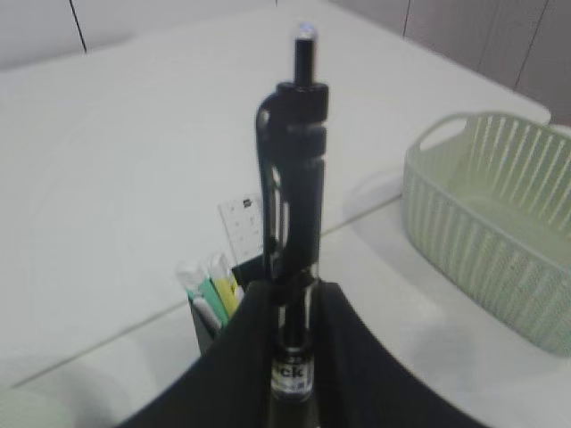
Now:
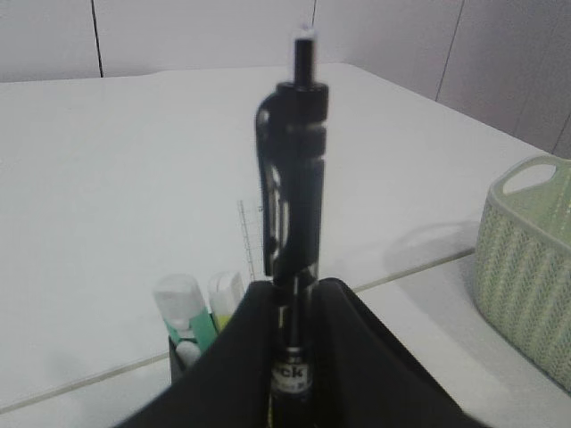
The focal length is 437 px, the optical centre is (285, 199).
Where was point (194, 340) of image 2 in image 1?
[202, 295]
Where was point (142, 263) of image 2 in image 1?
[157, 233]
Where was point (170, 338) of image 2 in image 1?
[188, 294]
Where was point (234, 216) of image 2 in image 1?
[222, 184]
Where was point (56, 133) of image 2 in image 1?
[63, 124]
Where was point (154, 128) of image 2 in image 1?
[145, 108]
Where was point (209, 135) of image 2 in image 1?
[193, 109]
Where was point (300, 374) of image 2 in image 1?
moved
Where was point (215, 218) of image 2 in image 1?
[208, 188]
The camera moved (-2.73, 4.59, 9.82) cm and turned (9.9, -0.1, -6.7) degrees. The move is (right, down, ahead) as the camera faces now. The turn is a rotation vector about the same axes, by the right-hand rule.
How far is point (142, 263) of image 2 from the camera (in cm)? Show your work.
Match in image 1: (157, 233)
Lens distortion: small
With the camera's turn undone = (157, 233) rotated by (-9.9, 0.1, 6.7) degrees = (147, 295)
Shift in y = 295 − 263 = 32 px
Pixels from centre = 295 − 199 = 96 px
Depth = (focal length × move down − pixels from centre × move ahead) ÷ shift = (437 × 4.59 − 96 × 9.82) ÷ 32 = (2005.83 − 942.72) ÷ 32 = 1063.11 ÷ 32 = 33.2 cm
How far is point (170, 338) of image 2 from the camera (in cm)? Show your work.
Match in image 1: (188, 294)
Lens distortion: small
With the camera's turn undone = (188, 294) rotated by (-9.9, 0.1, 6.7) degrees = (168, 364)
Shift in y = 364 − 338 = 26 px
Pixels from centre = 364 − 199 = 165 px
Depth = (focal length × move down − pixels from centre × move ahead) ÷ shift = (437 × 4.59 − 165 × 9.82) ÷ 26 = (2005.83 − 1620.3) ÷ 26 = 385.53 ÷ 26 = 14.8 cm
